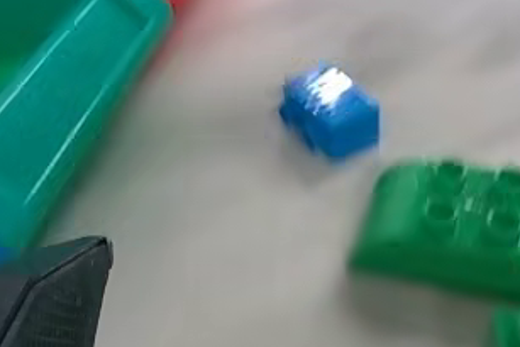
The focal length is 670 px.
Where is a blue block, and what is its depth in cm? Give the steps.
Position in the image: (327, 110)
Opposite edges: (295, 78), (367, 149)
Apparent span = sqrt((367 - 295)**2 + (149 - 78)**2) = 101 px
True span ~ 3.7 cm
Distance from the camera = focal length * true span / apparent span = 670 * 3.7 / 101 = 24.5 cm
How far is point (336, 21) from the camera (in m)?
0.295
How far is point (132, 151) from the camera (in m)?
0.250
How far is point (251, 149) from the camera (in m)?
0.243
